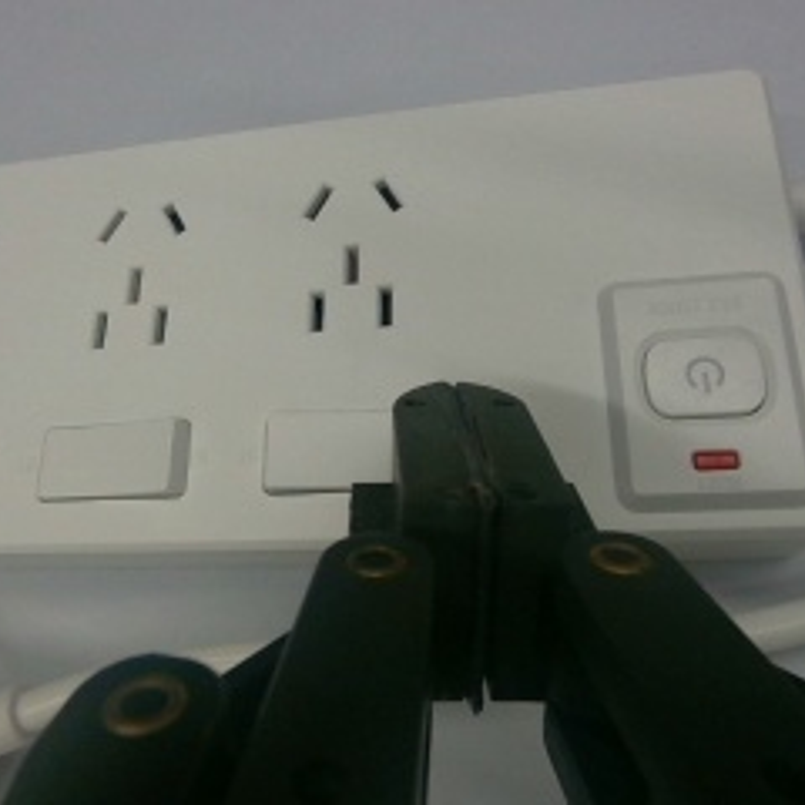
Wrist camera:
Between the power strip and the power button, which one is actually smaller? the power button
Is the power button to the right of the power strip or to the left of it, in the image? right
